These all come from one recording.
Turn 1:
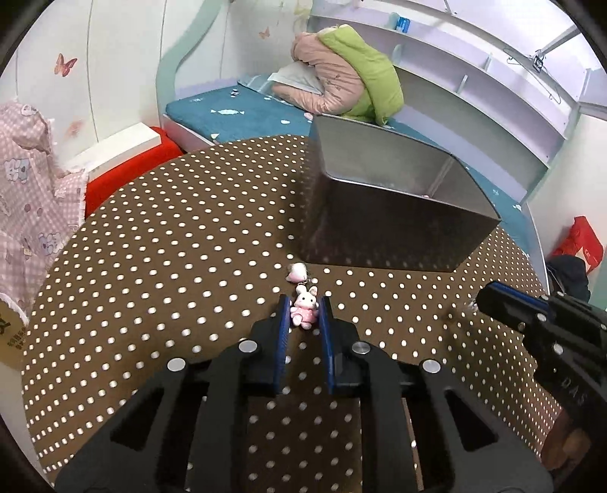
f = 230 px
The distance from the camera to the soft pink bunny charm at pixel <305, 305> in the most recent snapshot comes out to 13 centimetres.
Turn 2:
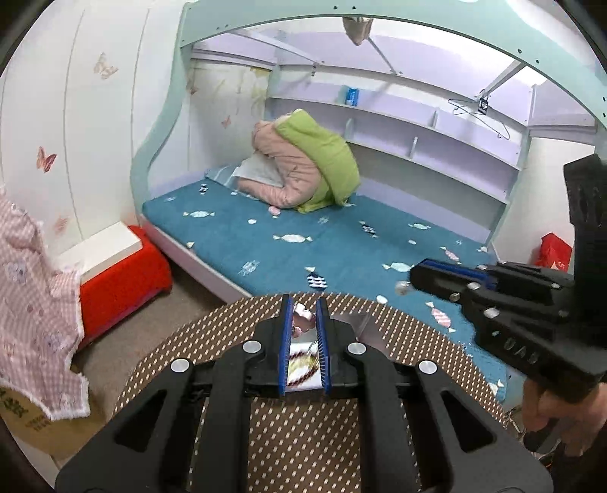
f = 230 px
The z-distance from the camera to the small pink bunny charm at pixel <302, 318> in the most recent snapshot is 13 centimetres.
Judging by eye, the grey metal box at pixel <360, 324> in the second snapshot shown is 29 centimetres from the camera.
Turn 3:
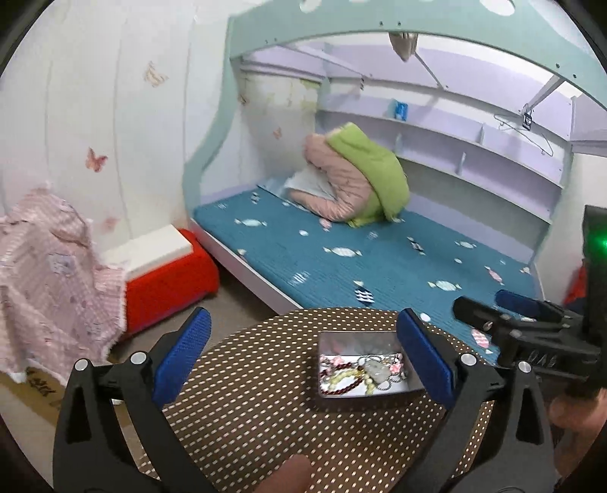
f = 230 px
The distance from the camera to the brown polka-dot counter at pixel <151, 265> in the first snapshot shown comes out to 13 centimetres.
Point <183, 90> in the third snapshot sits 92 centimetres from the camera.
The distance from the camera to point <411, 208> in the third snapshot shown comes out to 156 centimetres.
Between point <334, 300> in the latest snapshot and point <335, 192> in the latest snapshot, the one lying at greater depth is point <335, 192> in the latest snapshot.
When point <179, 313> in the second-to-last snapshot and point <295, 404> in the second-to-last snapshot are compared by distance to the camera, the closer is point <295, 404> in the second-to-last snapshot.
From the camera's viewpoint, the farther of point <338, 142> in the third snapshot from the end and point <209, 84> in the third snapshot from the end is point <209, 84> in the third snapshot from the end.
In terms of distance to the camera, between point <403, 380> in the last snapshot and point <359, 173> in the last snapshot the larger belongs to point <359, 173> in the last snapshot.
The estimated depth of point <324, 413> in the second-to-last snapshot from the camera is 23 centimetres.
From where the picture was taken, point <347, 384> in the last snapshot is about 28 centimetres away.
